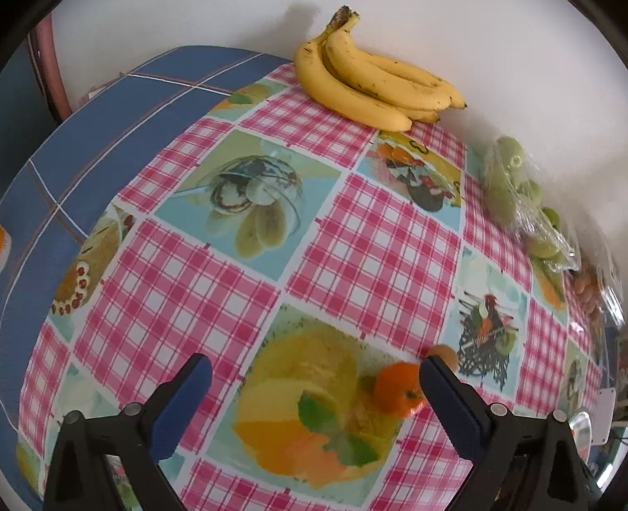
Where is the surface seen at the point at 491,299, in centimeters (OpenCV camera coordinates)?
(17.2, 3.8, 19.7)

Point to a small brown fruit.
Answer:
(445, 354)

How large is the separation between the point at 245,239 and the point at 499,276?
24.5cm

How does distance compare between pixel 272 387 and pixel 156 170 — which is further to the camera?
pixel 156 170

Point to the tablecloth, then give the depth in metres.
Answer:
(375, 255), 0.190 metres

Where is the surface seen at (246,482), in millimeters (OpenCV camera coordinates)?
(-43, 140, 106)

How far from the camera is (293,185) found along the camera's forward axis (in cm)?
20.1

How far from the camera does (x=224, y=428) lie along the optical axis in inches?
4.72

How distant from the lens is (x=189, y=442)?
11.0 cm

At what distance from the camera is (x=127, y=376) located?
118 millimetres

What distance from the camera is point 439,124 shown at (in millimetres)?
309

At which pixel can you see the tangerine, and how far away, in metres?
(398, 388), 0.125 metres

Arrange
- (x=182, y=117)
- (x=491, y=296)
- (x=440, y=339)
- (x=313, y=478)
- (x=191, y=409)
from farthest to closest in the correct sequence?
(x=182, y=117) > (x=491, y=296) > (x=440, y=339) > (x=313, y=478) > (x=191, y=409)

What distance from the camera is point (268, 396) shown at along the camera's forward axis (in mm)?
135

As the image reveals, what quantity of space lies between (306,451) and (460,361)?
13.8cm

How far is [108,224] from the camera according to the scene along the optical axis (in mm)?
158

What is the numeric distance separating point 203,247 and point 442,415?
0.171m

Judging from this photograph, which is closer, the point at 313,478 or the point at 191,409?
the point at 191,409

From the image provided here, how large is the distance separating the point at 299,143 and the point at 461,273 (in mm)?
192

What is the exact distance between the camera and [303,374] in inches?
5.69
